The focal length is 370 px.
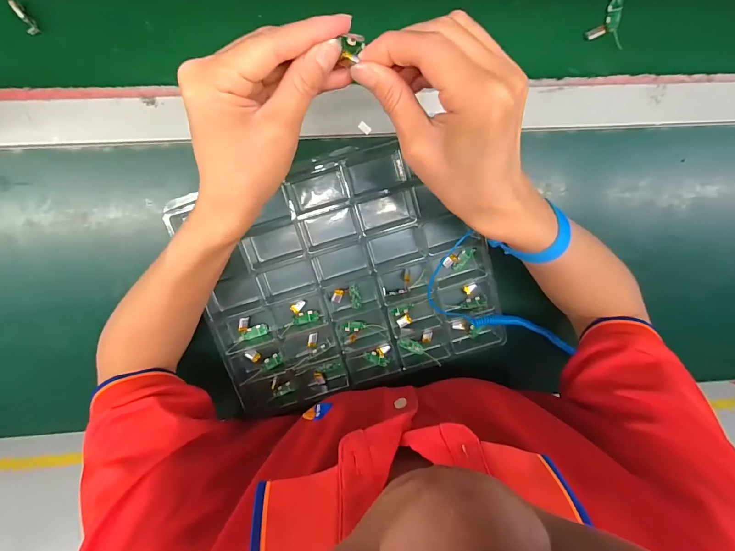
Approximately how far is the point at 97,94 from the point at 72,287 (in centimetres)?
18.9

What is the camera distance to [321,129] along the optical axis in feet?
1.204

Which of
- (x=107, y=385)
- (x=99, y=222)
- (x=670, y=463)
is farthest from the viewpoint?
(x=99, y=222)

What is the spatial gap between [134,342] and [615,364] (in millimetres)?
387

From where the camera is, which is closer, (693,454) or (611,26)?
(693,454)

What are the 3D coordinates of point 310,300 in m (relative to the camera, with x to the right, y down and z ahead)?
(-0.061, 0.027, 0.391)

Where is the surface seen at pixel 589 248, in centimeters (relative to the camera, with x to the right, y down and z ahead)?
(17.6, -2.2, 29.0)

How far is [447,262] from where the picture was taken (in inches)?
15.42

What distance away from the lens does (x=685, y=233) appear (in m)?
0.412

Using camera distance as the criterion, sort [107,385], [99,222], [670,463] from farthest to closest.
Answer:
[99,222]
[107,385]
[670,463]

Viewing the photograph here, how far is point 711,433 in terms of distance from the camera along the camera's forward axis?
0.808 feet

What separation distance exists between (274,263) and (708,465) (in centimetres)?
36.9

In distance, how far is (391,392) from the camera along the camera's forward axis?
0.352 m

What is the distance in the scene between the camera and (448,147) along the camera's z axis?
0.199 metres

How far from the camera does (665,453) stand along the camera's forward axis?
23.7 centimetres

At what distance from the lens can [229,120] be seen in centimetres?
18.9

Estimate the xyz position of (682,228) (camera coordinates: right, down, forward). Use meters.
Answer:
(0.352, -0.052, 0.407)

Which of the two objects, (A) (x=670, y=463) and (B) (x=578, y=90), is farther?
(B) (x=578, y=90)

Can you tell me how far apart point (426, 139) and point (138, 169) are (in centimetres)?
29.4

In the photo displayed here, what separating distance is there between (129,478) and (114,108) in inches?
12.47

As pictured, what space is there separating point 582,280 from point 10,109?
52.8cm

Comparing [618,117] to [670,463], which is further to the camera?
[618,117]

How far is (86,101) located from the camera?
1.100ft
